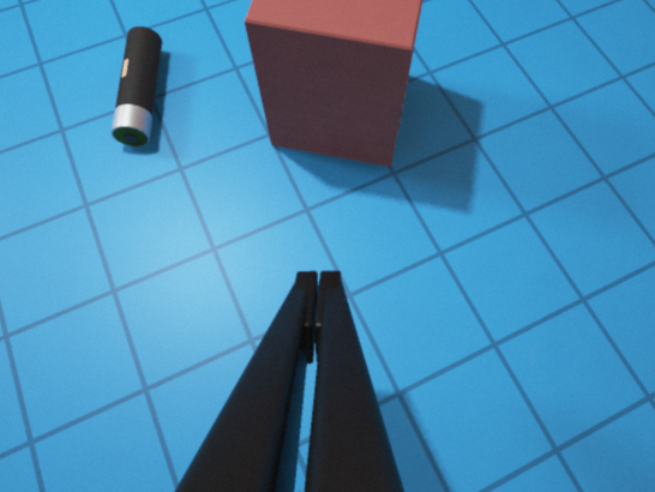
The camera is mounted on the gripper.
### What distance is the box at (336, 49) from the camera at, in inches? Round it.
8 inches or so.

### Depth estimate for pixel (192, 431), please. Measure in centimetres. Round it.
It's 22 centimetres away.

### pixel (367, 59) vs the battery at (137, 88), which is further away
I'd go with the battery at (137, 88).

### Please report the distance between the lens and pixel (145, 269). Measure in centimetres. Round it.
Close to 24 centimetres.

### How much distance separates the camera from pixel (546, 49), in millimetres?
290 millimetres.

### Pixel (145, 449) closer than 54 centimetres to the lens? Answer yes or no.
yes

